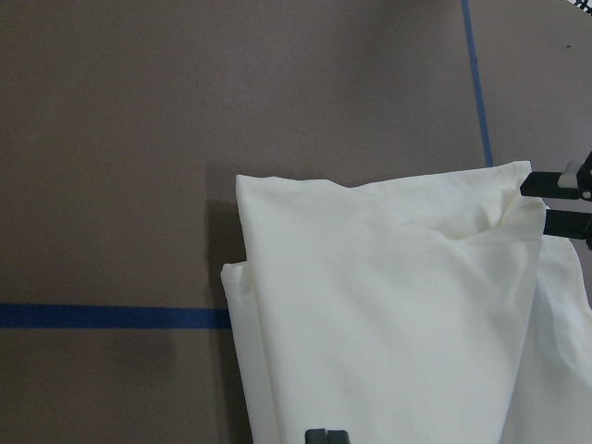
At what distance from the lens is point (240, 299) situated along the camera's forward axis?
8.71 inches

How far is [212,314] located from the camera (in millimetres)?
221

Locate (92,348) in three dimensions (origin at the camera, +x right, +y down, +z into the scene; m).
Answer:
(-0.091, 0.055, 0.191)

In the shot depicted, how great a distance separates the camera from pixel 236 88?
0.863 ft

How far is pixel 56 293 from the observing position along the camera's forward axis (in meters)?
0.189

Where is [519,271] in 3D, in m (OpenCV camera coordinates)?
(0.151, 0.032, 0.292)

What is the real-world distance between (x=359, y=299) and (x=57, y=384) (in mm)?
149

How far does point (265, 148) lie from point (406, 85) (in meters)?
0.150

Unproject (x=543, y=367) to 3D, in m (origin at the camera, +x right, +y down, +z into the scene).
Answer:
(0.169, 0.098, 0.294)

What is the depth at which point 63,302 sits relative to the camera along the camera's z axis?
0.622 ft

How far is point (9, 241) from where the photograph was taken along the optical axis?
0.185 meters

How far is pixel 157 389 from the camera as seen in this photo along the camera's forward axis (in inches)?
7.86

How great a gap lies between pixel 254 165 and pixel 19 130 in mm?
118

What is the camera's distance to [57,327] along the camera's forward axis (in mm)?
186

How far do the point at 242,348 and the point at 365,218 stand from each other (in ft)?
0.338

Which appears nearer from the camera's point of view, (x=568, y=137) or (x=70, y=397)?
(x=70, y=397)

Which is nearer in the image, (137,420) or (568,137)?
(137,420)

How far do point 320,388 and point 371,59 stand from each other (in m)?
0.244

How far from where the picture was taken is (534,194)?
29.9 cm

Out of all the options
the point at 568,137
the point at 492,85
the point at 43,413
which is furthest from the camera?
the point at 568,137

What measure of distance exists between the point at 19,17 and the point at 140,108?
0.228 ft

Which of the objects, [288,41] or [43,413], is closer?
[43,413]

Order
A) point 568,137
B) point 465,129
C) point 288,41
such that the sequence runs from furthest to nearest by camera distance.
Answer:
point 568,137 > point 465,129 > point 288,41
